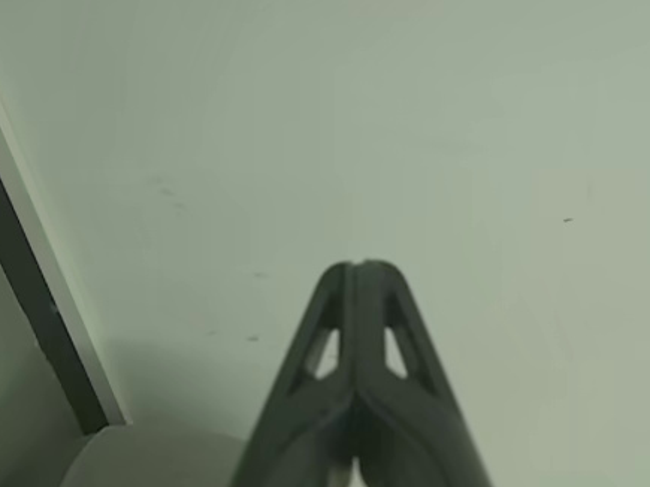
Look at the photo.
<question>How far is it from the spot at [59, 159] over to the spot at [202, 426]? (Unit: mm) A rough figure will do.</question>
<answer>359 mm</answer>
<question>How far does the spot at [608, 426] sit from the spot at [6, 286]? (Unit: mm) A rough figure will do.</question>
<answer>654 mm</answer>
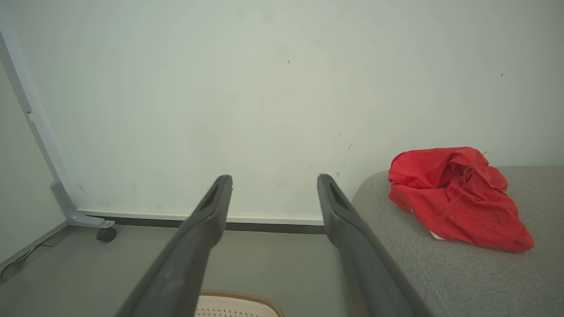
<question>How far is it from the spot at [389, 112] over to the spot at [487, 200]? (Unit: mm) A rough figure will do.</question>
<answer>365 mm</answer>
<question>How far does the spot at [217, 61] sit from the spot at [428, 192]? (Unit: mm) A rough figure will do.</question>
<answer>590 mm</answer>
